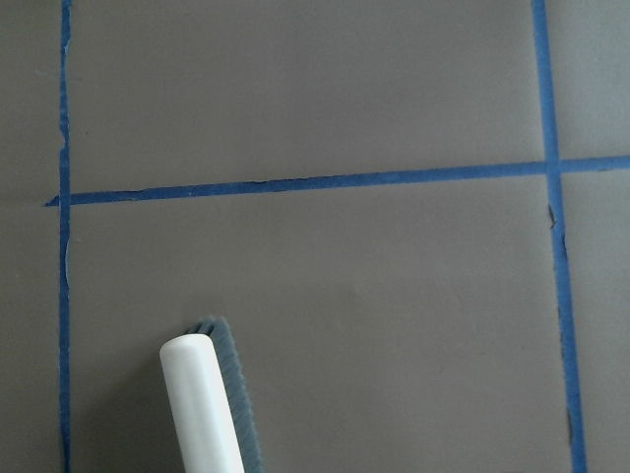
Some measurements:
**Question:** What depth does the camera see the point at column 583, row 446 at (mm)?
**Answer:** Depth: 349mm.

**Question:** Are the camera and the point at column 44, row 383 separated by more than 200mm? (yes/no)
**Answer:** Yes

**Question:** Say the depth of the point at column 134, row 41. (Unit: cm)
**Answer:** Approximately 40.5cm.

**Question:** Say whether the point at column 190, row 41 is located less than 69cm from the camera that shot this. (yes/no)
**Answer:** Yes

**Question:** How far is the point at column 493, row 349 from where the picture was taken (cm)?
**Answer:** I'd say 36.1cm.

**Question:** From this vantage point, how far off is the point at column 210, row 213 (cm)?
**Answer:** 39.0cm, roughly.

